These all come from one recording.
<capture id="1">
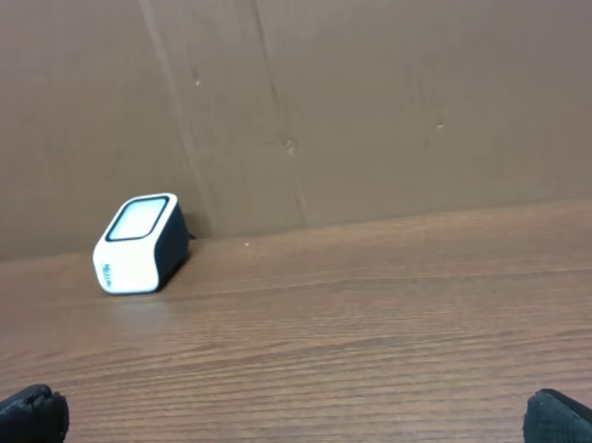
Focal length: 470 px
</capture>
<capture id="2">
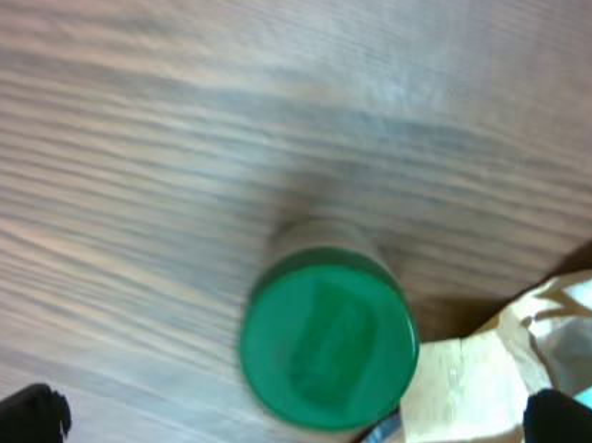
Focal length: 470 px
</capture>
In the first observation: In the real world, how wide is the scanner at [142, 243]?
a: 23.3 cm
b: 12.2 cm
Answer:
b: 12.2 cm
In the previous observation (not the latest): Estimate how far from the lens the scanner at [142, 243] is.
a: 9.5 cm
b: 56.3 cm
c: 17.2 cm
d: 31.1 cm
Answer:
b: 56.3 cm
